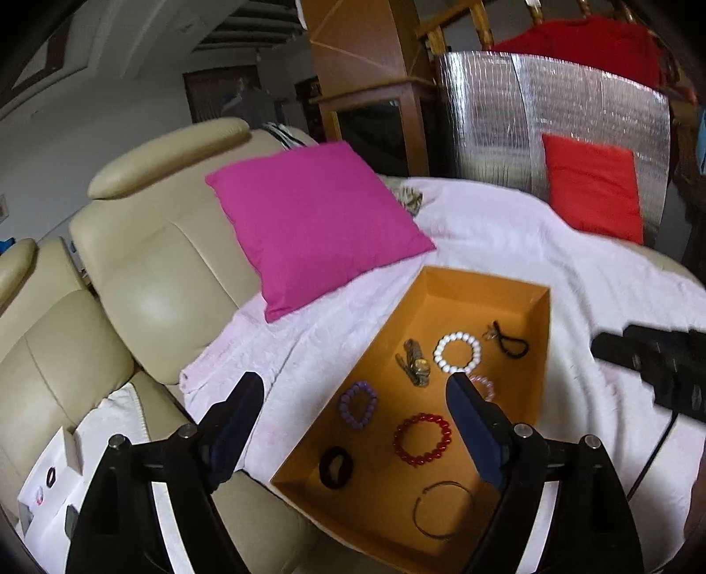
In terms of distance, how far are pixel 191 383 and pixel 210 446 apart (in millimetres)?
448

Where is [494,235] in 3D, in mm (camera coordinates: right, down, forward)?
(344, -164, 581)

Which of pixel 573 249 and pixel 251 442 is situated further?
pixel 573 249

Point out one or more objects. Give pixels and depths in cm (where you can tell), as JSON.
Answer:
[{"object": "orange cardboard box", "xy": [486, 283], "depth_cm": 36.2}, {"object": "black fabric hair-tie", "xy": [336, 467]}]

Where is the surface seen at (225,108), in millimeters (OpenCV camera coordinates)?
(-2079, -3165, 3211)

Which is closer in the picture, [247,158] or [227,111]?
[247,158]

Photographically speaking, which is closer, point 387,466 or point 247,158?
point 387,466

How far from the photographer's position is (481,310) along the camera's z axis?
38.4 cm

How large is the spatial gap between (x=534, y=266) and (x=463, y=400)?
0.512 m

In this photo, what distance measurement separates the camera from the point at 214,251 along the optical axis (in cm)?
49.8

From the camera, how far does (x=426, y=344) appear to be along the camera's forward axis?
362mm

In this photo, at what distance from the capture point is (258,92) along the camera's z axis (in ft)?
10.262

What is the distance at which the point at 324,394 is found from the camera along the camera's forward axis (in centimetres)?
34.2

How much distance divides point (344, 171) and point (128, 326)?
57.2 centimetres

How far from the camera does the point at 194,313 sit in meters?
0.459

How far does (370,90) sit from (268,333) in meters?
0.903

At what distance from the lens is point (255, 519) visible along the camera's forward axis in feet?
0.787

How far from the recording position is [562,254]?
0.462 m
